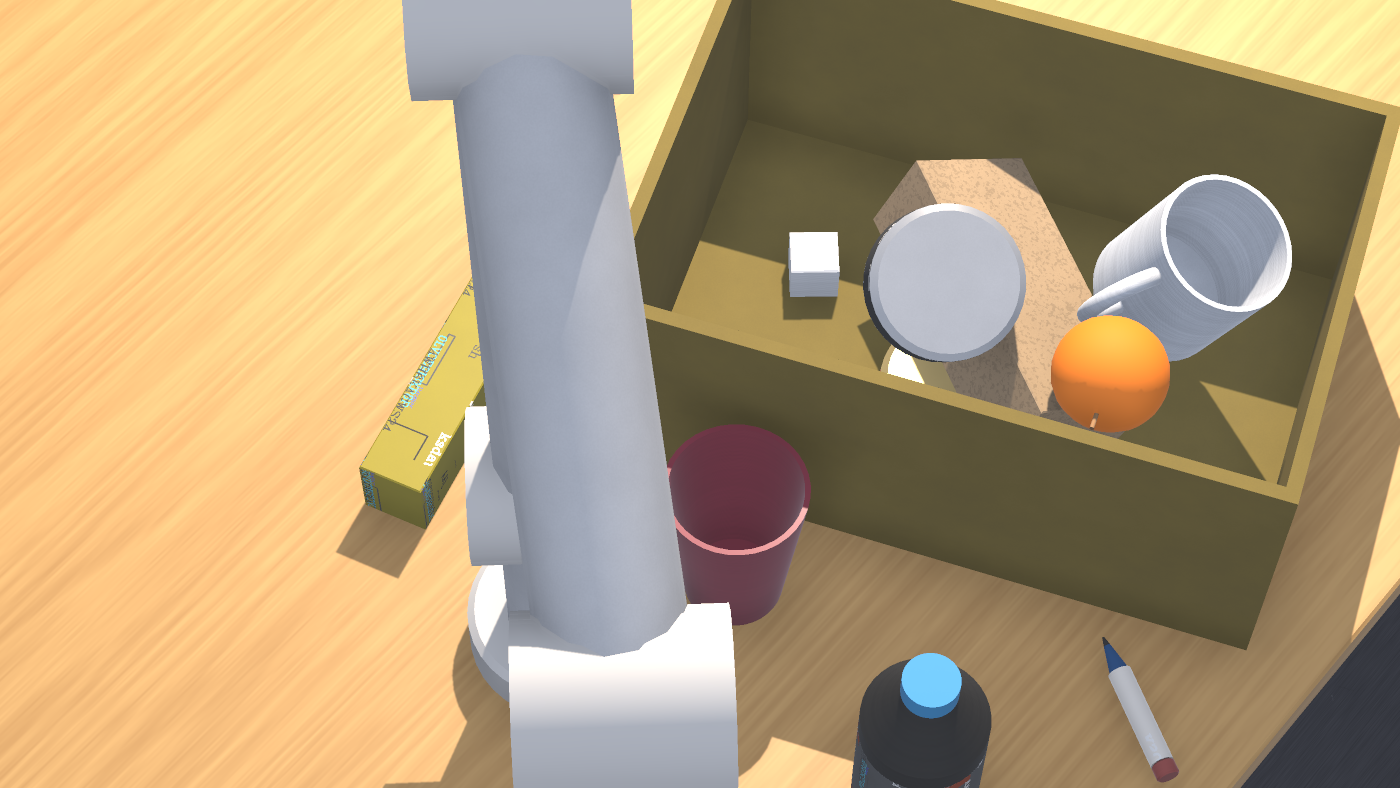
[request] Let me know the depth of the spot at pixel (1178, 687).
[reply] I'd say 5.7 feet.
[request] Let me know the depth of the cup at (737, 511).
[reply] I'd say 5.7 feet.
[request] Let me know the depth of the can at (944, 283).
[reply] I'd say 5.5 feet.
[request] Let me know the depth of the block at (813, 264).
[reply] I'd say 6.0 feet.
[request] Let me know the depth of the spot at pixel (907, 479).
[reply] I'd say 5.6 feet.
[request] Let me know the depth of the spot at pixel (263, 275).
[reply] I'd say 6.1 feet.
